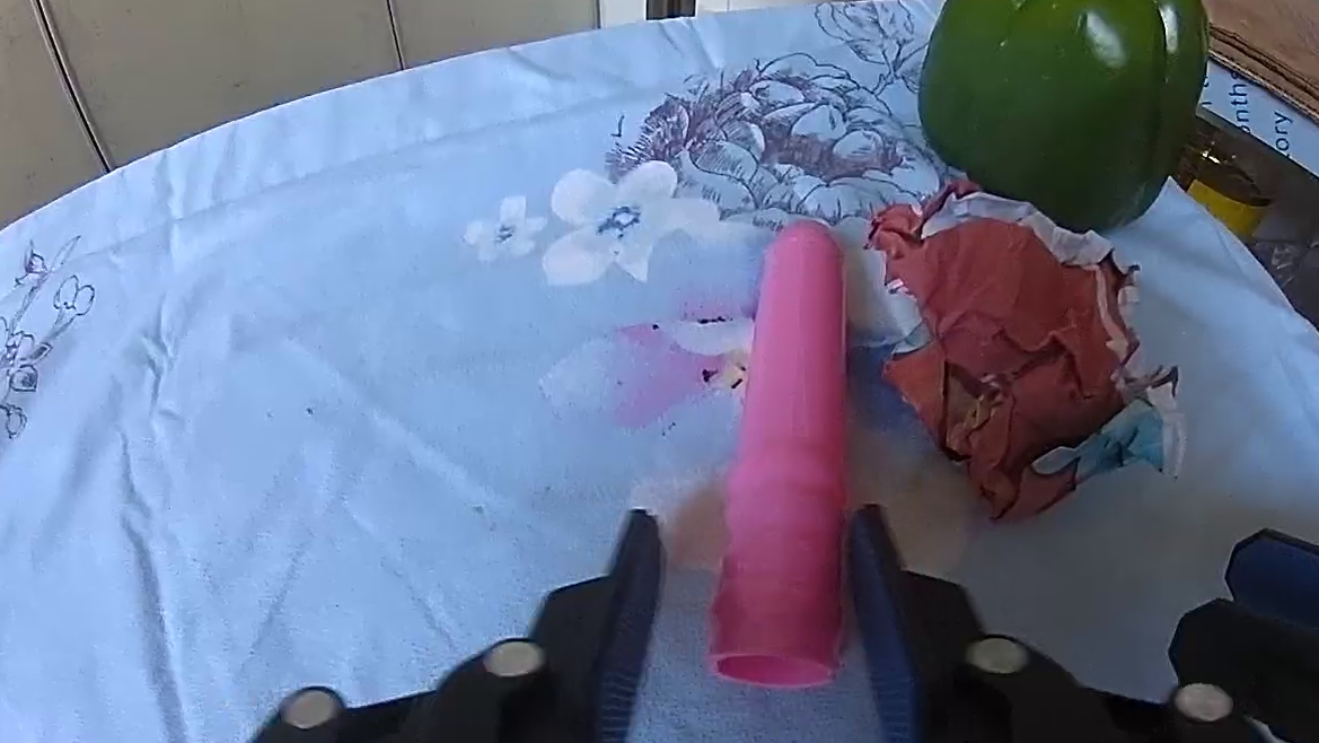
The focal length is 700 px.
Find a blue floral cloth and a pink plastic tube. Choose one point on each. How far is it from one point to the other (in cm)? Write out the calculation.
Blue floral cloth: at (345, 375), depth ≈ 15.1 cm
Pink plastic tube: at (777, 620), depth ≈ 10.9 cm
Gap across the image ≈ 11.2 cm
Depth gap = 15.1 - 10.9 = 4.2 cm
Distance = sqrt(gap across the image^2 + depth gap^2) = sqrt(11.2^2 + 4.2^2) = 12.0 cm
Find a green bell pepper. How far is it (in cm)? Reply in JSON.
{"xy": [1060, 85], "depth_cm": 16.7}
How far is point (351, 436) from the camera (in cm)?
14.2
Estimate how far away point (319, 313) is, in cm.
16.1
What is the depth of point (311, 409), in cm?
14.4
